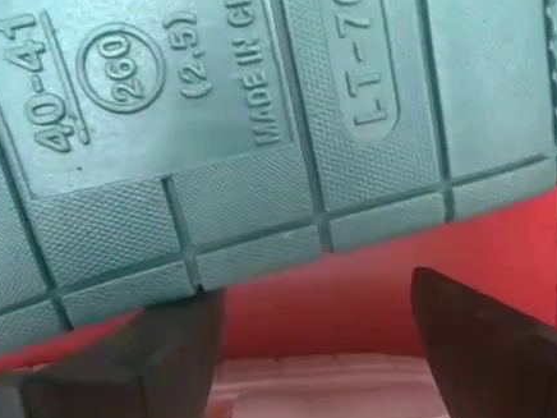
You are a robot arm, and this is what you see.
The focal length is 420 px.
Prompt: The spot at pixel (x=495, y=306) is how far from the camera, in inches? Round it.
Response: 3 in

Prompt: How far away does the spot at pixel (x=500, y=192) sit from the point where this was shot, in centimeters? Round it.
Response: 8 cm

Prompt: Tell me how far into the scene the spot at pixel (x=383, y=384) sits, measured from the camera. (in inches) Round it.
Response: 6 in

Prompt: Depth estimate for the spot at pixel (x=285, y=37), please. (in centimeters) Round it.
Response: 7 cm

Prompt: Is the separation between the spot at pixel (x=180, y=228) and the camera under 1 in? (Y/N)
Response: N

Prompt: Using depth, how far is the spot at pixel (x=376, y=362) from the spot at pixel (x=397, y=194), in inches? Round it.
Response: 5 in

